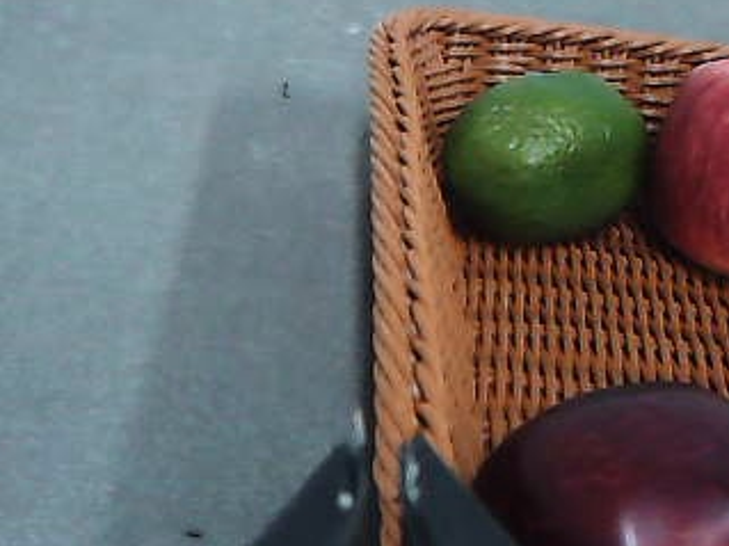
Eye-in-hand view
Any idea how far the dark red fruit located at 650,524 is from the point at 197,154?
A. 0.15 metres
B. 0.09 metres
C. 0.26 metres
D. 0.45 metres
C. 0.26 metres

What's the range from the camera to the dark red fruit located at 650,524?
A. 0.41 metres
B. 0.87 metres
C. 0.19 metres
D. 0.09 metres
C. 0.19 metres

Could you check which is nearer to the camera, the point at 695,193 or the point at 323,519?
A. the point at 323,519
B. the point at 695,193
A. the point at 323,519

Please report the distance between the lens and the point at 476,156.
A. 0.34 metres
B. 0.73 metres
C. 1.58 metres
A. 0.34 metres

